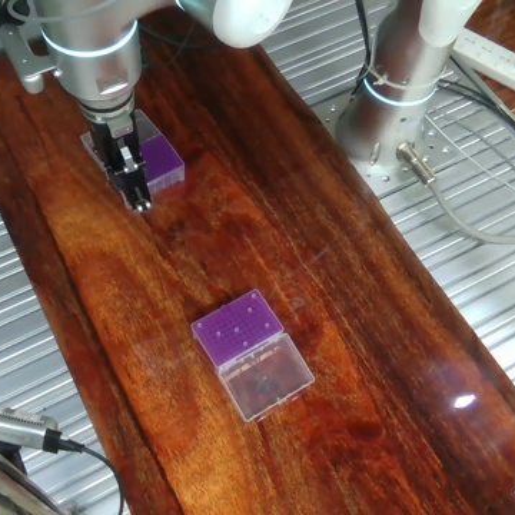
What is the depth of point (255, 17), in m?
0.625
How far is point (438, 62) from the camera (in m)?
1.008
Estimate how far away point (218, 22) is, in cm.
62.4
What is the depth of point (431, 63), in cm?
100.2
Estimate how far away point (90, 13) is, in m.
0.630
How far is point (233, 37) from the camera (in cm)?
63.6
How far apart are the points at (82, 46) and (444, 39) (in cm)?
55.9
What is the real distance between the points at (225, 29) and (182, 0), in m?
0.059
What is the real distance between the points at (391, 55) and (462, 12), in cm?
12.1
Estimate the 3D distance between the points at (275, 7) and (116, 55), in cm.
17.5
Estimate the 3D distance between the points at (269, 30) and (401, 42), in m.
0.394
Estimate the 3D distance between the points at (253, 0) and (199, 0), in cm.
5.4
